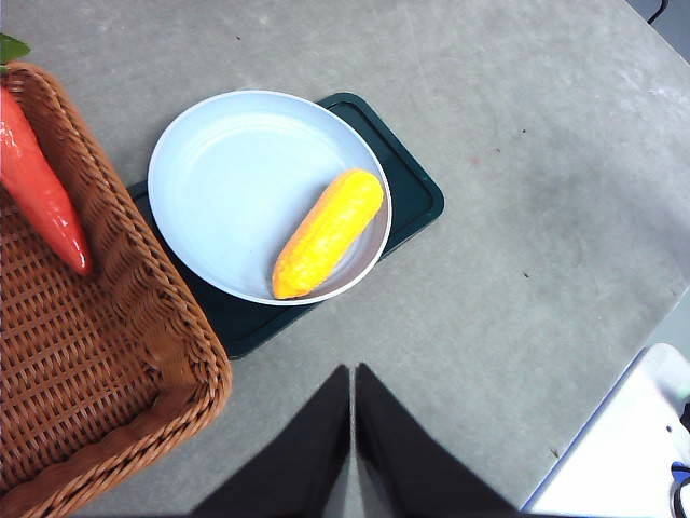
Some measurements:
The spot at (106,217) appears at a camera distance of 33.4cm.
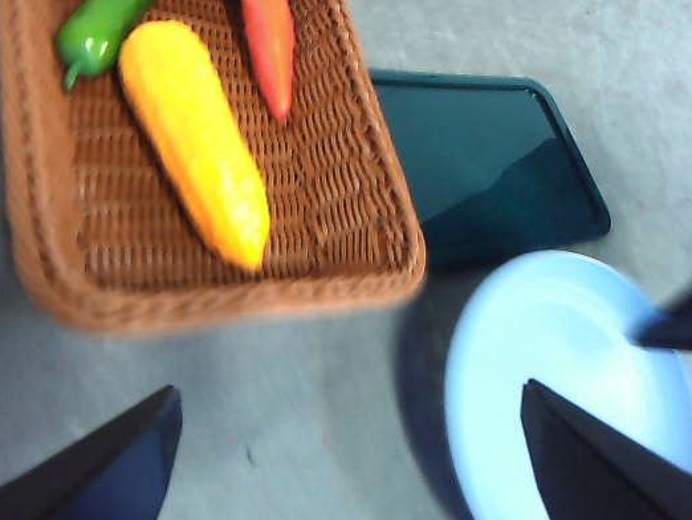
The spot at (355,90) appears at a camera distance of 36.2cm.
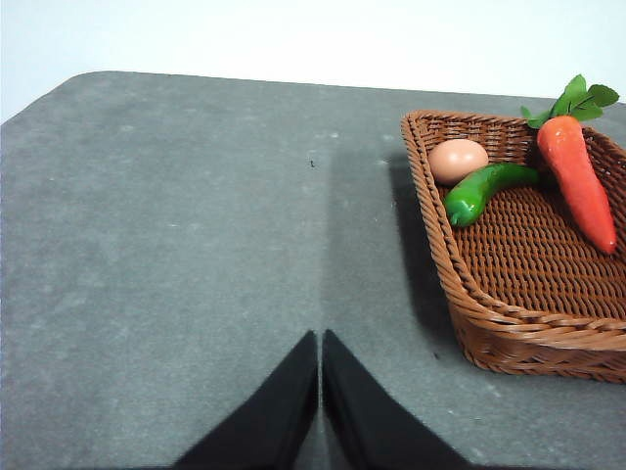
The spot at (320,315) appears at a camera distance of 28.9cm.
